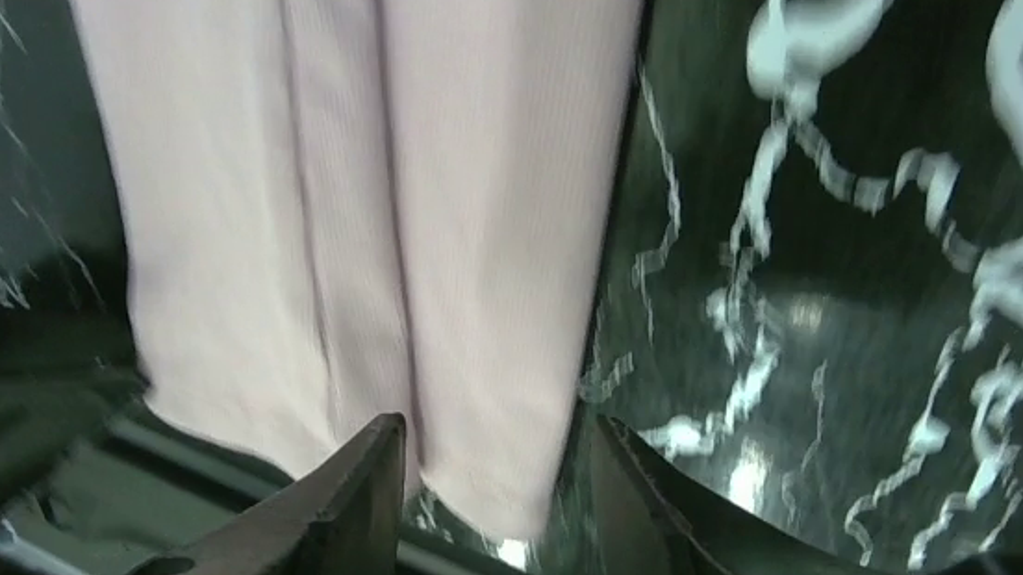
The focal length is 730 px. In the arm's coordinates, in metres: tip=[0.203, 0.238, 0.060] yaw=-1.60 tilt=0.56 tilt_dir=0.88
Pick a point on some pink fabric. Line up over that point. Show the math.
Pink fabric: pixel (362, 86)
Where the gripper would land: (578, 328)
Offset right in the image ≈ -0.055 m
Offset up in the image ≈ 0.056 m
Image right, in the arm's axes = (cos(yaw), sin(yaw)) = (cos(-1.60), sin(-1.60)) = (-0.029, -1.000)
Image up, in the arm's axes = (-sin(yaw), cos(yaw)) = (1.000, -0.029)
Move = offset right · image right + offset up · image up = -0.055 · (-0.029, -1.000) + 0.056 · (1.000, -0.029) = (0.058, 0.053) m
Target = tip + move = (0.203, 0.238) + (0.058, 0.053) = (0.261, 0.291) m
Distance to move = √(0.058² + 0.053²) = 0.079 m
Lined up to begin with (within 0.02 m)? 0.079 ≥ 0.02, so no
